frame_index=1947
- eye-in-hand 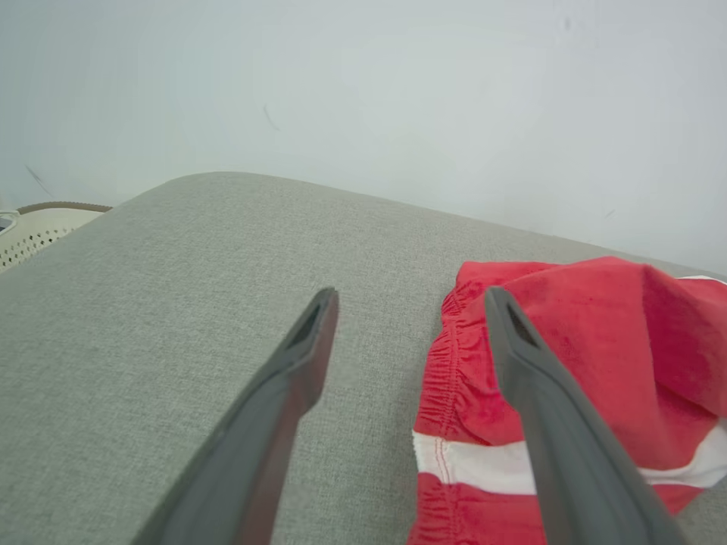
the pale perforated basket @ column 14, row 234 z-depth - 66 centimeters
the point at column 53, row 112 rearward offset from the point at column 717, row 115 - 18 centimeters
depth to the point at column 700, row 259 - 57 centimeters
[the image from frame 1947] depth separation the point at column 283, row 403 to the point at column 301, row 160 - 54 centimeters
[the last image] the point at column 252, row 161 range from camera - 63 centimeters
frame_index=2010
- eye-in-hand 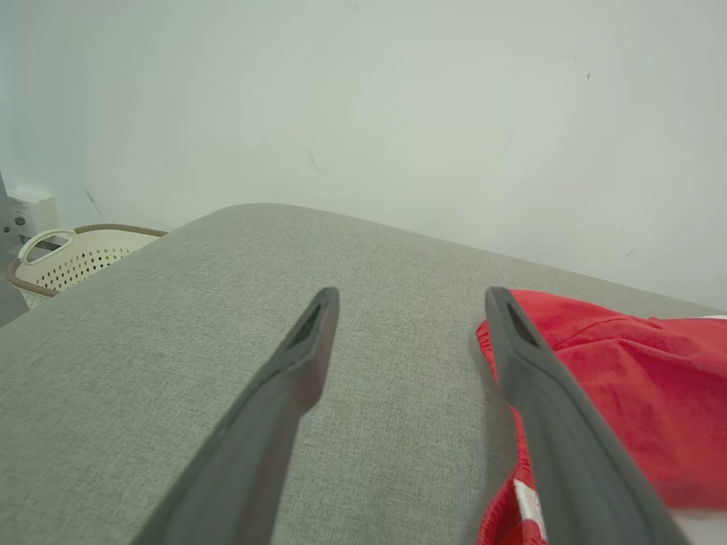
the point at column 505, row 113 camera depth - 54 centimeters
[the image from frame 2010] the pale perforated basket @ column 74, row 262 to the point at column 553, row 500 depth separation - 67 centimeters
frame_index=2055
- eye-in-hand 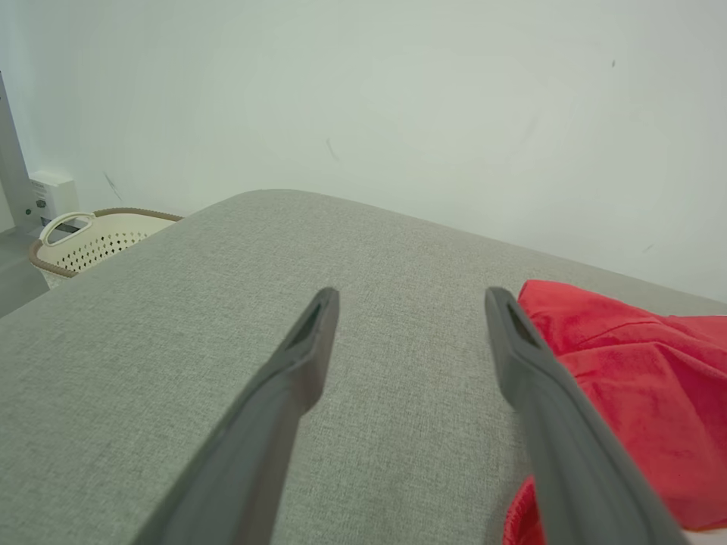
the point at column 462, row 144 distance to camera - 58 centimeters
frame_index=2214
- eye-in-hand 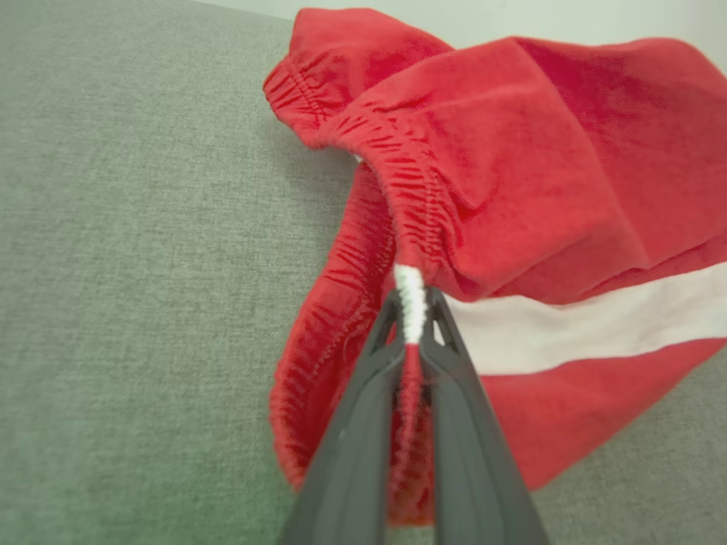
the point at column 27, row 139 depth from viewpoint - 15 centimeters
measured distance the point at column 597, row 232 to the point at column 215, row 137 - 16 centimeters
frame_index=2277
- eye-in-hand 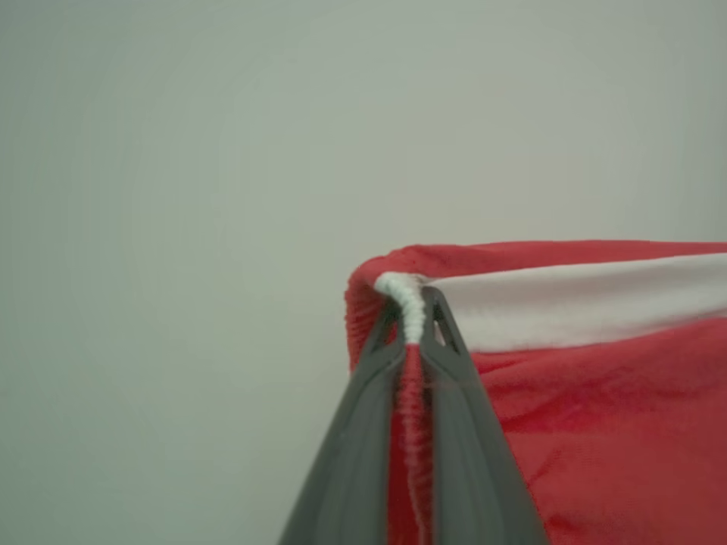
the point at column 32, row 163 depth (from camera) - 28 centimeters
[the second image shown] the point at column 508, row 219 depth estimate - 60 centimeters
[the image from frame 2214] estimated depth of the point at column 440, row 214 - 11 centimeters
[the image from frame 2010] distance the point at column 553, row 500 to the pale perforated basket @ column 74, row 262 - 88 centimeters
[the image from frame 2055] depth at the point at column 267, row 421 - 7 centimeters
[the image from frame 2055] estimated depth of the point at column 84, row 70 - 70 centimeters
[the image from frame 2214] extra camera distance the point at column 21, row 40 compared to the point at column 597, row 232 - 8 centimeters
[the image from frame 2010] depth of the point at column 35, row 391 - 21 centimeters
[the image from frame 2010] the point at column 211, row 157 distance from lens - 68 centimeters
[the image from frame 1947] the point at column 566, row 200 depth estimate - 57 centimeters
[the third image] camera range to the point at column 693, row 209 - 52 centimeters
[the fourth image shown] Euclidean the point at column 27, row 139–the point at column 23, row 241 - 5 centimeters
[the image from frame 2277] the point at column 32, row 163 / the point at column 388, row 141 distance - 28 centimeters
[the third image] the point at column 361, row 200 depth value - 66 centimeters
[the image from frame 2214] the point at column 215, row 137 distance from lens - 17 centimeters
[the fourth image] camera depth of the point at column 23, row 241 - 12 centimeters
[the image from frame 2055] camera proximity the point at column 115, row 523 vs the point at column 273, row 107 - the point at column 115, row 523
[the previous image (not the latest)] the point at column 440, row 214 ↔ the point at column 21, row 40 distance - 24 centimeters
